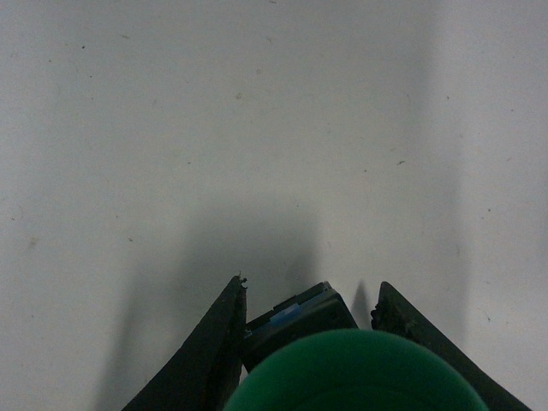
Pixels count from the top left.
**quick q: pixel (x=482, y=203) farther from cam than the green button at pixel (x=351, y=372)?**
yes

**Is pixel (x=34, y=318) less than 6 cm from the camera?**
no

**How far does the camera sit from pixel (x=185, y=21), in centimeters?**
12.9 cm.

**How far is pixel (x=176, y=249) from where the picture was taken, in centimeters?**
Maybe 11.5 cm.

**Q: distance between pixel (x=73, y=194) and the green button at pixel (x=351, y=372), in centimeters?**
The distance is about 10.8 cm.

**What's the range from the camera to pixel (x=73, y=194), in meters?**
That's 0.118 m.

